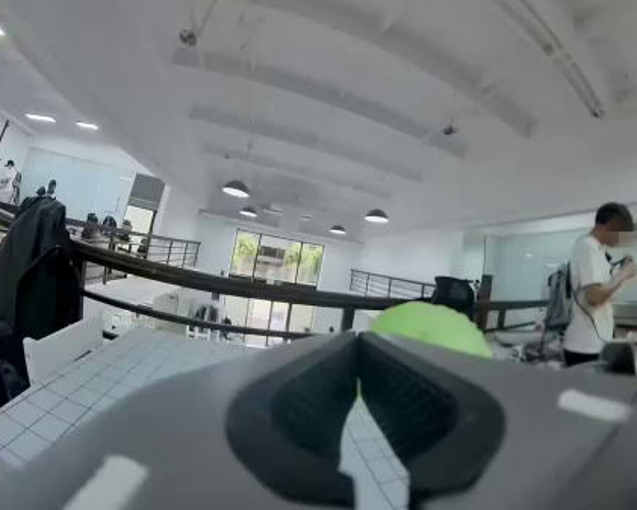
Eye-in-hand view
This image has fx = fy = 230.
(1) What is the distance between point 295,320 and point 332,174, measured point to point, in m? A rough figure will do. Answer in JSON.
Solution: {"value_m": 4.4}
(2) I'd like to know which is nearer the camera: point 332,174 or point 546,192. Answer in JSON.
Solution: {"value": "point 546,192"}
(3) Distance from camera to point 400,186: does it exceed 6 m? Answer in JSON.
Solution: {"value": false}
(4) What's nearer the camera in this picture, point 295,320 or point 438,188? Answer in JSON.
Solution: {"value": "point 438,188"}
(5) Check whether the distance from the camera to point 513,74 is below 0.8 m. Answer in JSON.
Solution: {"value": false}
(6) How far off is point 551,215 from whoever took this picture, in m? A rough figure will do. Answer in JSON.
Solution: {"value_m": 2.1}
